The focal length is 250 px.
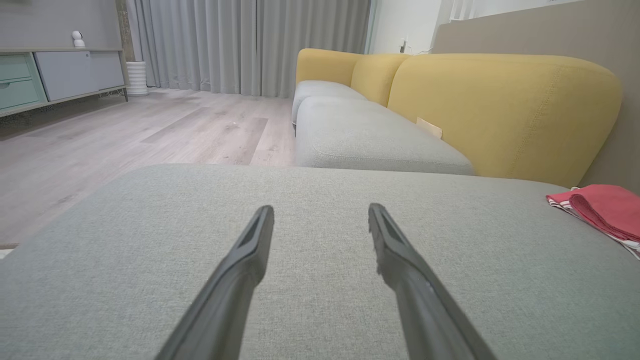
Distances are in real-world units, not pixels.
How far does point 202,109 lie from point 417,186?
2.574m

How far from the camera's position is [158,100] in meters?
2.669

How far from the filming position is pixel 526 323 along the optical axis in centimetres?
22.7

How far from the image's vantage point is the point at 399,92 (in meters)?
1.490

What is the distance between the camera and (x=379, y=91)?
1.767 m

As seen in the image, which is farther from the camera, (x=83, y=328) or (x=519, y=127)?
(x=519, y=127)

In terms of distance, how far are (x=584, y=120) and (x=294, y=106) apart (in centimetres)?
161.8

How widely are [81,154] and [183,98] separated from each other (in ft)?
6.296

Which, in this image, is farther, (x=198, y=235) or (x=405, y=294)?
(x=198, y=235)

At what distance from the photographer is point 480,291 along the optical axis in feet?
0.822

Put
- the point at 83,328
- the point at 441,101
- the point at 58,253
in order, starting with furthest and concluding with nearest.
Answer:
the point at 441,101, the point at 58,253, the point at 83,328

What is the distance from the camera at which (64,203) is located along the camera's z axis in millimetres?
900

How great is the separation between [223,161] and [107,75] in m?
1.798

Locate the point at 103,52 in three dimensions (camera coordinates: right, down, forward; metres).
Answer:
(-1.901, -1.214, 2.038)

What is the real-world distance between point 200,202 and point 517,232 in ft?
1.504

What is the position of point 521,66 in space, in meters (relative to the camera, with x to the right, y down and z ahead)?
(0.606, -0.374, 0.705)

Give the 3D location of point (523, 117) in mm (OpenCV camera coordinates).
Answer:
(580, -208, 672)

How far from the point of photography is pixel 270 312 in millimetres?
213

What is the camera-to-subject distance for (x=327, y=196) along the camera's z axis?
38.4 cm

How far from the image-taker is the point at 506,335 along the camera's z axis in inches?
8.49

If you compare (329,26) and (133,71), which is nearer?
(133,71)

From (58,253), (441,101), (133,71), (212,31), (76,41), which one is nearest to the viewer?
(58,253)

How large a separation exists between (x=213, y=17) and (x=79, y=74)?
1912mm
